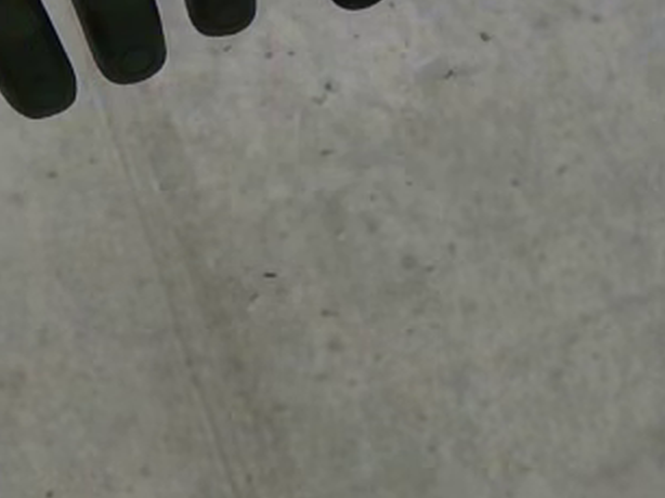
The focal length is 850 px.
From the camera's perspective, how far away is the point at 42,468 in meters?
0.613

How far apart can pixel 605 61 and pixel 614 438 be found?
1.290ft

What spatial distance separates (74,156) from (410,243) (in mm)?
291

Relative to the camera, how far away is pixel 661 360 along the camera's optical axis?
32.41 inches

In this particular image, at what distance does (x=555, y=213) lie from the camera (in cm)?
82.4

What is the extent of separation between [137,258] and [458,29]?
39.0 cm

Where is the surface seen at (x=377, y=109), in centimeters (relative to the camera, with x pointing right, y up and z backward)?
(4.2, 12.7, -78.5)

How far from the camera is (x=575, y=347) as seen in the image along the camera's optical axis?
79.2 cm

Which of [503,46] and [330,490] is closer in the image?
[330,490]

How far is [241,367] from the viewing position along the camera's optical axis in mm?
682

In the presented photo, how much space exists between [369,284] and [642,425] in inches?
12.03

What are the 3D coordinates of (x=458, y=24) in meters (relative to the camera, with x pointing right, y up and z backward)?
(0.124, 0.218, -0.840)

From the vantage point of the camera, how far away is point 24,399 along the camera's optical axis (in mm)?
622

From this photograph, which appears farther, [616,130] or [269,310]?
[616,130]

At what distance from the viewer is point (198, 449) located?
654 mm

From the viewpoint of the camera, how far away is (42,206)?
26.08 inches

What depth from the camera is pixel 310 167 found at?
0.748 m

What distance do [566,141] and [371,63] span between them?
0.215 meters

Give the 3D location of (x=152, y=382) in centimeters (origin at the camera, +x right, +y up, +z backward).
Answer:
(-13.7, -10.3, -65.6)

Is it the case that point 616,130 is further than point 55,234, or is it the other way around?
point 616,130

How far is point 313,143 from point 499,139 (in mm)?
191
